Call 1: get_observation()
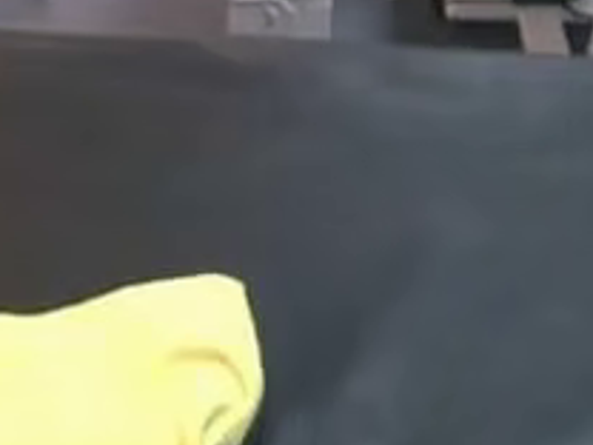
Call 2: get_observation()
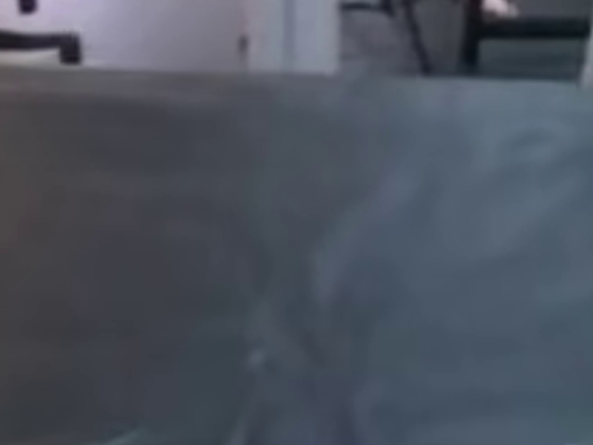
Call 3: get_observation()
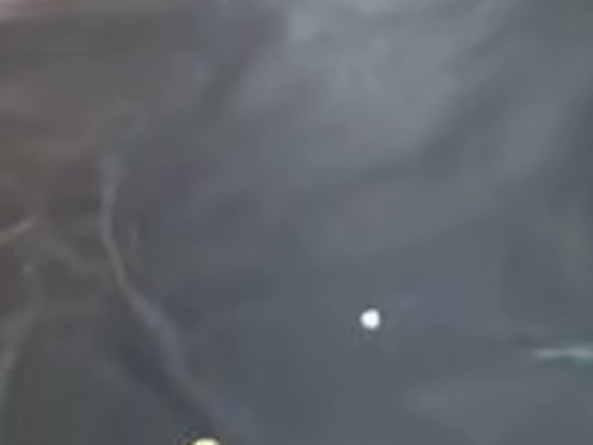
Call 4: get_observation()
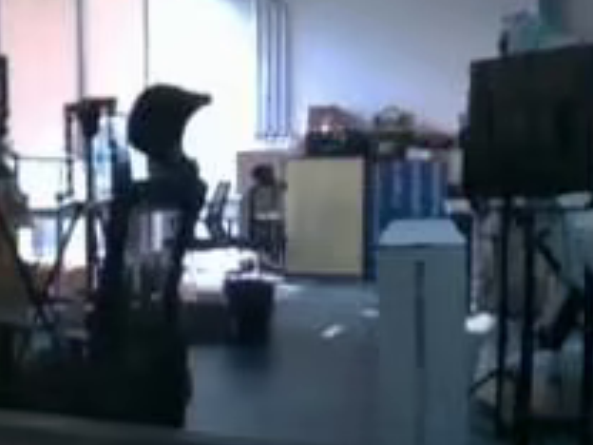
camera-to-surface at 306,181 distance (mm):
7554
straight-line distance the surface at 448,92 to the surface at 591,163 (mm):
5685
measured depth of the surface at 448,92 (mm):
7722
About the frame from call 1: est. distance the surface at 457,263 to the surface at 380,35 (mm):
1571
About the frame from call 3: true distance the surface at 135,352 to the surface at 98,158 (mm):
108
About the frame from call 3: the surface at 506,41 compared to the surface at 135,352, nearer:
surface at 135,352
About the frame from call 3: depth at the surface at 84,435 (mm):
253
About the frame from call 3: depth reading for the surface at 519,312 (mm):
286
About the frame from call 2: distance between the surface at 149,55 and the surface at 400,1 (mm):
650
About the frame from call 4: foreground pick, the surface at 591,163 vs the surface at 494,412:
surface at 591,163
